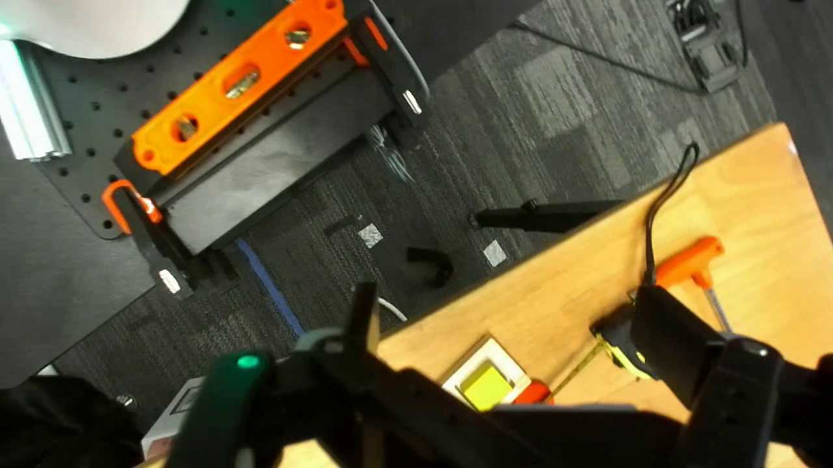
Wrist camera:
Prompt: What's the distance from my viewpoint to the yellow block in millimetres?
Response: 396 millimeters or so.

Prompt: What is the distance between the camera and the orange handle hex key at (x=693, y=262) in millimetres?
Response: That's 415 millimeters.

